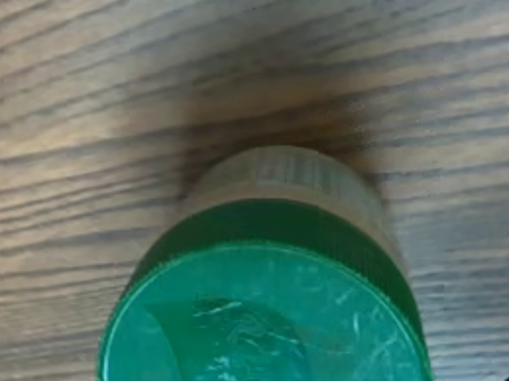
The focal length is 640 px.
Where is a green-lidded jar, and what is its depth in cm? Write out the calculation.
Position in the image: (264, 372)
Endpoints: (105, 336), (421, 336)
Size in pixels = 421 − 105 = 316 px
Actual size ≈ 6.0 cm
Distance from the camera = focal length × actual size ÷ size in pixels = 640 × 6.0 ÷ 316 = 12.2 cm
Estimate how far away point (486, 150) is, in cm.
18.4
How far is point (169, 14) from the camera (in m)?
0.192
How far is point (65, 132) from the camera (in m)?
0.207
